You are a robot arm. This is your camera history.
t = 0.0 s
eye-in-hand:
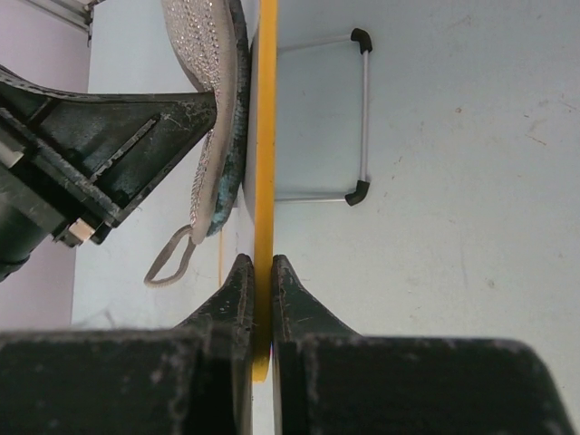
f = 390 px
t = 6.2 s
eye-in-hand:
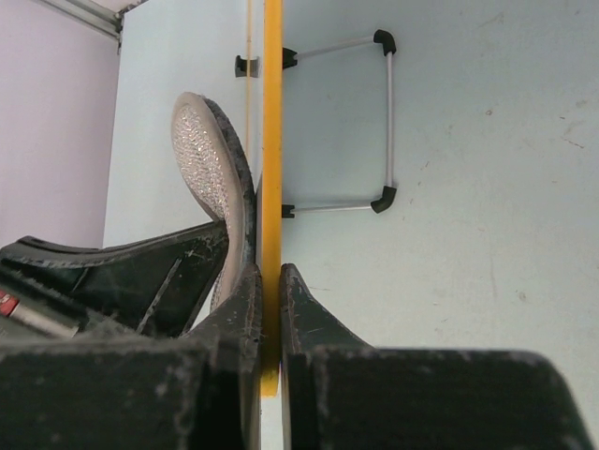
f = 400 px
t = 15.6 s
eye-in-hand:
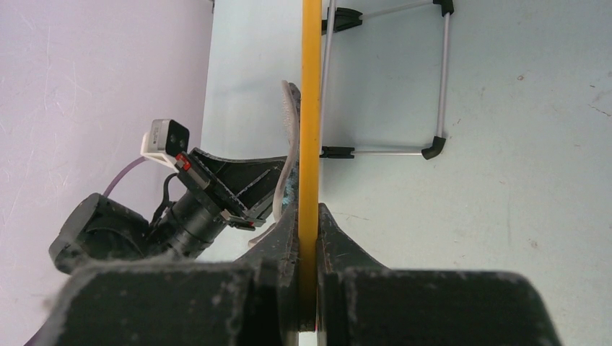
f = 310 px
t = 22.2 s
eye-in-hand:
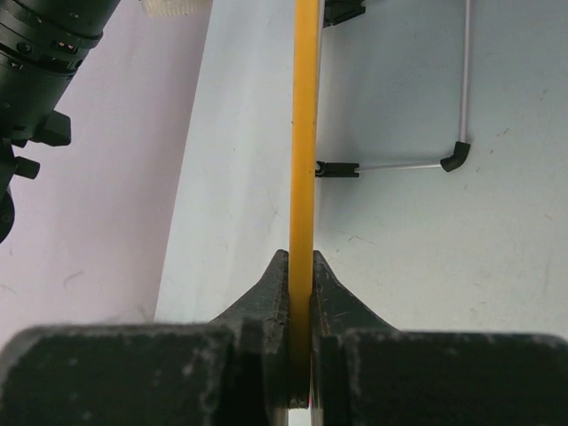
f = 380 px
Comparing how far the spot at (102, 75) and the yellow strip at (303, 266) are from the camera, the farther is the spot at (102, 75).
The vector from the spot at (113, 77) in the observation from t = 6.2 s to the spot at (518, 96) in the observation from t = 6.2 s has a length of 650 mm.
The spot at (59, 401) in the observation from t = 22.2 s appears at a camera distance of 32 mm.
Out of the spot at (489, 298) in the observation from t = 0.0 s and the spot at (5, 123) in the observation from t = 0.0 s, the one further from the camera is the spot at (489, 298) in the observation from t = 0.0 s.
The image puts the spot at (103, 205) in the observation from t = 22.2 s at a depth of 644 mm.
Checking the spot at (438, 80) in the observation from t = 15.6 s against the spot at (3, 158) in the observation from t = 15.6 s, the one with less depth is the spot at (438, 80) in the observation from t = 15.6 s.
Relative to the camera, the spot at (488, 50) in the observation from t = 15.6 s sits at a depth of 269 mm.
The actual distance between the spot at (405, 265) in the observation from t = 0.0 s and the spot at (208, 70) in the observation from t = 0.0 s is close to 220 mm.
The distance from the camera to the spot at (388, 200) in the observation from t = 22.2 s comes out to 327 mm.
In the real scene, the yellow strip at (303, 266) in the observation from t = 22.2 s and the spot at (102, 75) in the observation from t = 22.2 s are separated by 612 mm, point to point.
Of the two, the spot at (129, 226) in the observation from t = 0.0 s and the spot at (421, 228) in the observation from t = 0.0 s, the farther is the spot at (129, 226) in the observation from t = 0.0 s.
